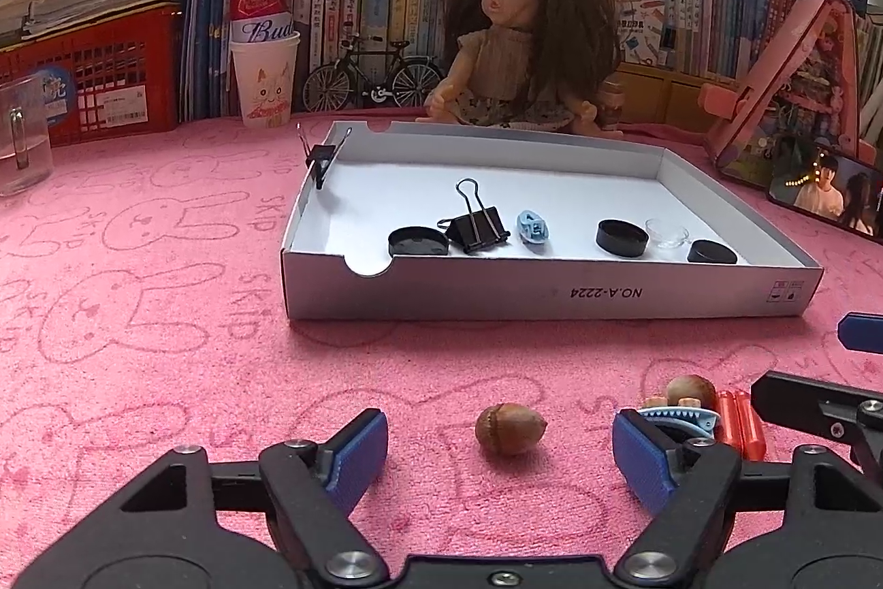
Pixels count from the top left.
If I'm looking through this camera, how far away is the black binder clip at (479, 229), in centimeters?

29.0 centimeters

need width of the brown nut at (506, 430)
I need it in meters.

0.024 meters

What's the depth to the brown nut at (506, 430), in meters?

0.165 meters

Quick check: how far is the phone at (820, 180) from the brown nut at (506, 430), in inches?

18.9 inches

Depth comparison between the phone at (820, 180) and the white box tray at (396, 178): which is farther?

the phone

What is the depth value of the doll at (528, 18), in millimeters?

469 millimeters

